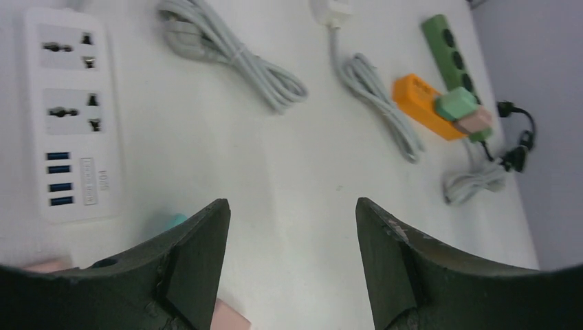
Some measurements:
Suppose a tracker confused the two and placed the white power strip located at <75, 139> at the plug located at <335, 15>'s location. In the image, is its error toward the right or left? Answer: Right
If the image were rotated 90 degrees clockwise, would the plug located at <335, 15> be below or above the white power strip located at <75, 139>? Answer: Below
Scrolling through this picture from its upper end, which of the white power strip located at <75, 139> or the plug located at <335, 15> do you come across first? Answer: The plug
